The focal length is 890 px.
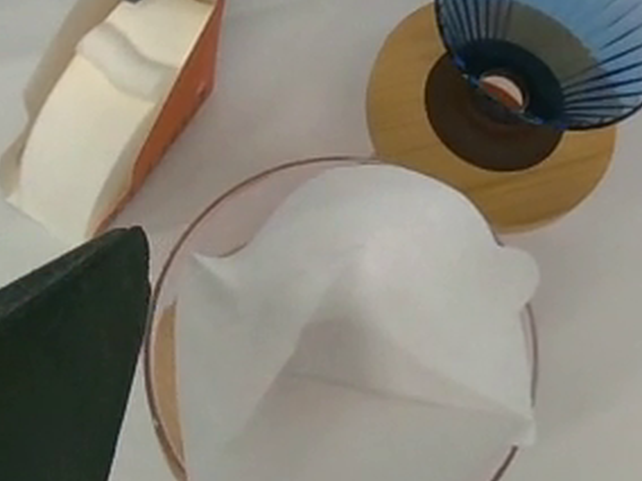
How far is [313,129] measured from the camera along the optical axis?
542 mm

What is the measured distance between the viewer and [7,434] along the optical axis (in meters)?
0.104

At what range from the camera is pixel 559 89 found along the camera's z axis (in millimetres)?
376

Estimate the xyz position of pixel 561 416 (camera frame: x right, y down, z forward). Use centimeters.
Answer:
(13.8, 10.0, 50.8)

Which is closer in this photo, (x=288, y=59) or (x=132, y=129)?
(x=132, y=129)

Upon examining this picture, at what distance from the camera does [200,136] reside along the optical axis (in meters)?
0.534

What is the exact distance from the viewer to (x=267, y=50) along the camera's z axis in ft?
1.817

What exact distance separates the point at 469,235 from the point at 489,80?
6.00 inches

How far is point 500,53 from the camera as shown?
1.291 feet

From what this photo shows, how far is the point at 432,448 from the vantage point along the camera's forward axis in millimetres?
260

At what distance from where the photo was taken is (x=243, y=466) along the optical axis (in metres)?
0.249

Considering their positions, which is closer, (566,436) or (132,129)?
(132,129)

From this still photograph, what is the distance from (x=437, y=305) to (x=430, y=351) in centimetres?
1.4

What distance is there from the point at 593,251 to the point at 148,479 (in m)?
0.287

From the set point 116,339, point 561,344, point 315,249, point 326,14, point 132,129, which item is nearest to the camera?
point 116,339

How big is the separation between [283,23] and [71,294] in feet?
1.519

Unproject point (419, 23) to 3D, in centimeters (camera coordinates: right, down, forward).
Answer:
(4.7, -10.4, 41.2)

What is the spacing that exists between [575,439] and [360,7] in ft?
0.978

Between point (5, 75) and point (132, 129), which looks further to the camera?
point (5, 75)

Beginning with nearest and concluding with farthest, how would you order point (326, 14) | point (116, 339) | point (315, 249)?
point (116, 339)
point (315, 249)
point (326, 14)

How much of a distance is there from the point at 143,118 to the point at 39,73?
0.205ft

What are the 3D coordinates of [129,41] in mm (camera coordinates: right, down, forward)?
(-92, -97, 430)

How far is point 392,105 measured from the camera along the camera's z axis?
1.309ft
